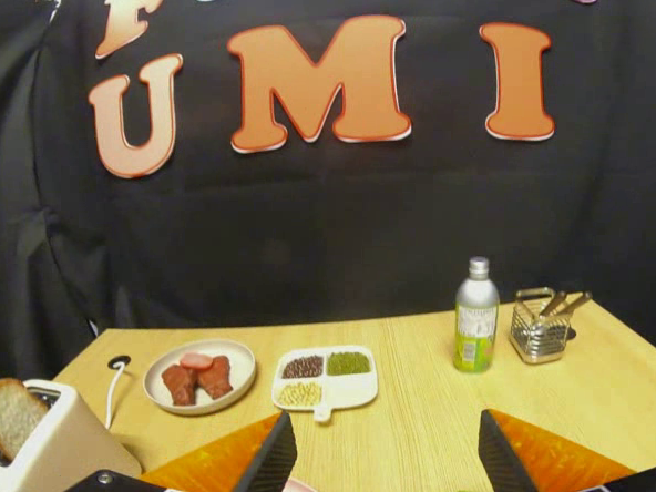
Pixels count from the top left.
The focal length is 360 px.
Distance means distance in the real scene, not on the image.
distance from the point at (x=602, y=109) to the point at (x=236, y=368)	0.917 m
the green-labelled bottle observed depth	0.440 m
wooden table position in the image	(x=424, y=410)
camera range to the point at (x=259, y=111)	0.683 m
